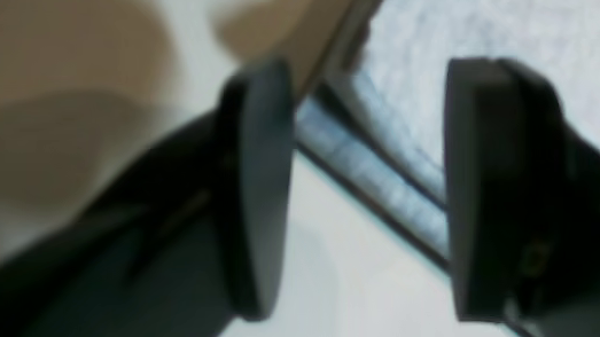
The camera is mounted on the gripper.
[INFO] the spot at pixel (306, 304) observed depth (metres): 0.146
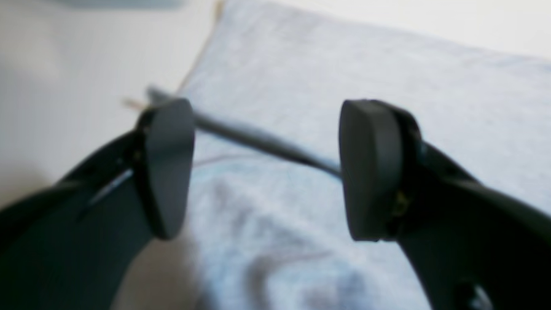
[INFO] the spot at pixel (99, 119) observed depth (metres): 0.210
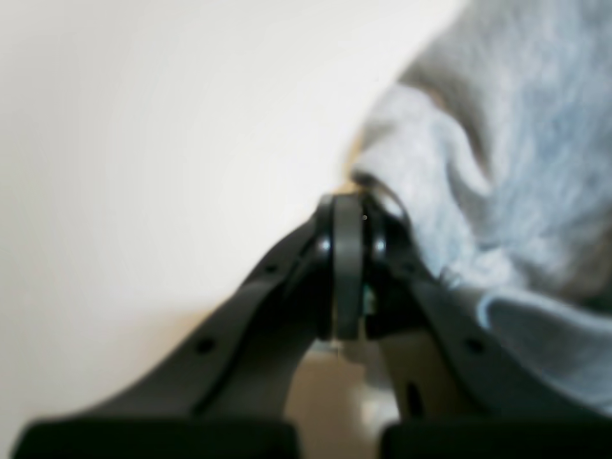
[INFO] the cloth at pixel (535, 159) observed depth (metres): 0.107
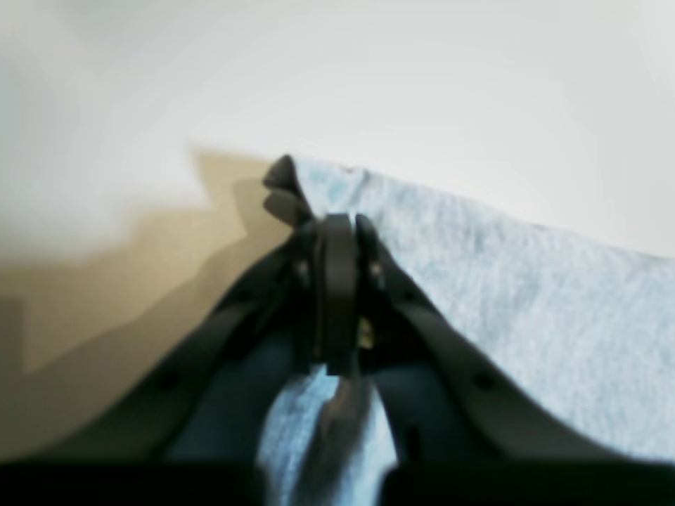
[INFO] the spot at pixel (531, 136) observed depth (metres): 0.155
